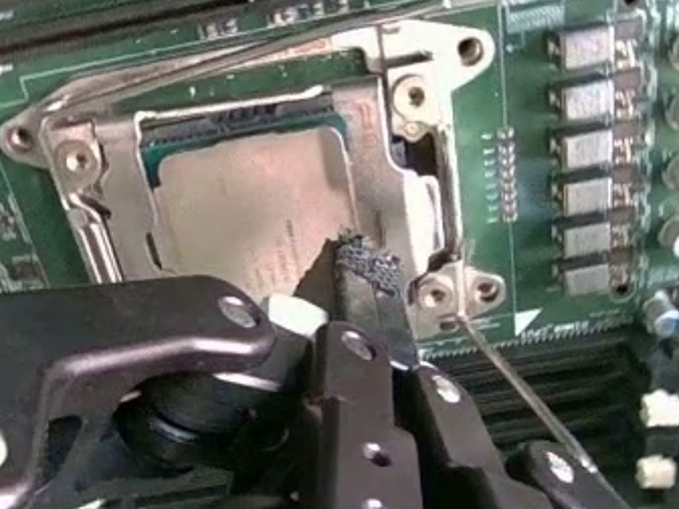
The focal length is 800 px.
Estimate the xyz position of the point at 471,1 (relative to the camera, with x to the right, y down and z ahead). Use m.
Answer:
(0.025, -0.049, 0.162)

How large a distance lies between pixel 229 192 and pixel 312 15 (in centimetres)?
3.8

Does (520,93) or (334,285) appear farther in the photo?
(520,93)

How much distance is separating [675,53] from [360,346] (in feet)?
0.314

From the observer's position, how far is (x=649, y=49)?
0.169 meters

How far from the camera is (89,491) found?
0.097 meters

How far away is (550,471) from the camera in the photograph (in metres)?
0.115

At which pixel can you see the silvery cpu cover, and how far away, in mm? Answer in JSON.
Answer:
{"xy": [417, 102], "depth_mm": 165}

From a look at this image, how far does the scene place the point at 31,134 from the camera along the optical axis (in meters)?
0.168

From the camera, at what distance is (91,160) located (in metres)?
0.164

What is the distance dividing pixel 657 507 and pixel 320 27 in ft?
0.483

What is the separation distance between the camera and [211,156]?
16.4 cm

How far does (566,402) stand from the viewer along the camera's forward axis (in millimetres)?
206

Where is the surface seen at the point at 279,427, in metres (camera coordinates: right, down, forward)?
(-0.009, 0.025, 0.112)

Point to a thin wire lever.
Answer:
[522,390]

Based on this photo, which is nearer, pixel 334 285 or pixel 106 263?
pixel 334 285

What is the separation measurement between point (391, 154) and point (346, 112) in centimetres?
1.9

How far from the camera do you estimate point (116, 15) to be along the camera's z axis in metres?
0.156

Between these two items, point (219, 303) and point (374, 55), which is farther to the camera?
point (374, 55)
